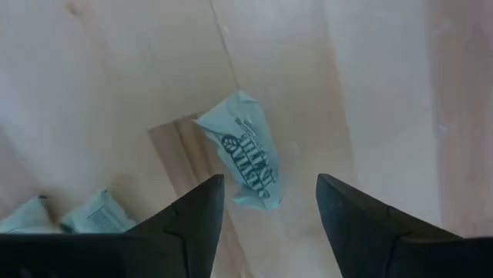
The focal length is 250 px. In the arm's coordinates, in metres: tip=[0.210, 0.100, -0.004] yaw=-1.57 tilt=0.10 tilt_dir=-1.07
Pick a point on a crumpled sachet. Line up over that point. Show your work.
Crumpled sachet: at (246, 154)
Spot straight below the gripper: (270, 182)
Offset right in the image ≈ -0.011 m
Offset up in the image ≈ 0.013 m
Image right, in the arm's axes = (cos(yaw), sin(yaw)) = (cos(-1.57), sin(-1.57)) = (0.001, -1.000)
Image up, in the arm's axes = (-sin(yaw), cos(yaw)) = (1.000, 0.001)
Move = offset right × image right + offset up × image up = -0.011 × (0.001, -1.000) + 0.013 × (1.000, 0.001) = (0.013, 0.011) m
New position = tip + move = (0.210, 0.100) + (0.013, 0.011) = (0.223, 0.111) m
Distance to move = √(0.013² + 0.011²) = 0.017 m
Lined up before the move (within 0.02 m)? 0.017 < 0.02, so yes
